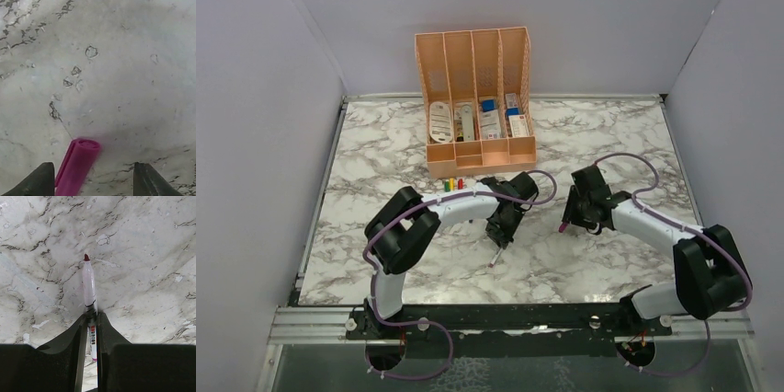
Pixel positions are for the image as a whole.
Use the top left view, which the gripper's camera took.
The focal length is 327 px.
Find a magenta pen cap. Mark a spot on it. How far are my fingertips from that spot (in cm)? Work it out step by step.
Where the fingertips would meet: pixel (94, 168), depth ~ 14.9 cm
Magenta pen cap: pixel (74, 169), depth ~ 16.4 cm
Forward = object depth - fingertip depth = 16.4 - 14.9 = 1.5 cm
Right of the fingertips ~ -1.0 cm
Down from the fingertips ~ 0.2 cm
Distance = sqrt(forward**2 + right**2 + down**2) = sqrt(1.5**2 + (-1.0)**2 + 0.2**2) = 1.8 cm
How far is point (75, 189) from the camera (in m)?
0.170
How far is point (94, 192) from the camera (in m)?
0.176
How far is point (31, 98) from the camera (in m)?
0.162
